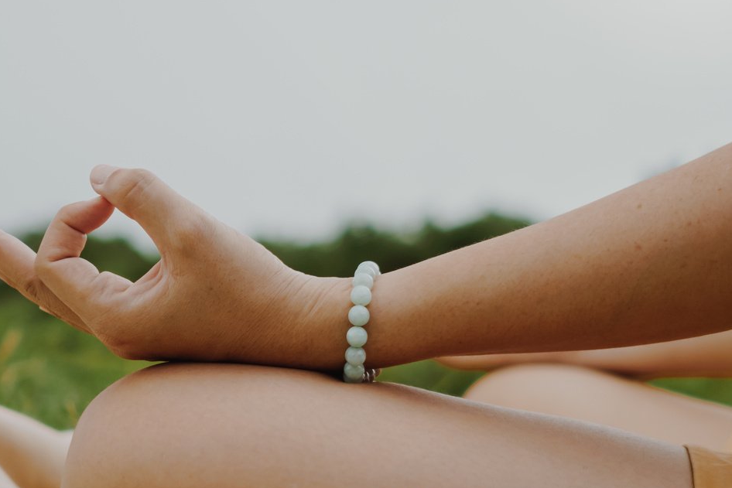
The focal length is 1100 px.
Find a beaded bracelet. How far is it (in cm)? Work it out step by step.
Position in the image: (360, 325)
Edges: (355, 381), (365, 261)
Size in pixels = sqrt((365 - 355)**2 + (381 - 261)**2) = 120 px
Actual size ~ 5.8 cm
Distance = focal length * actual size / size in pixels = 1100 * 5.8 / 120 = 53.2 cm
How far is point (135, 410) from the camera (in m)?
0.523
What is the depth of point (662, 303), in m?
0.477
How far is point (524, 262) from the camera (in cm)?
48.9
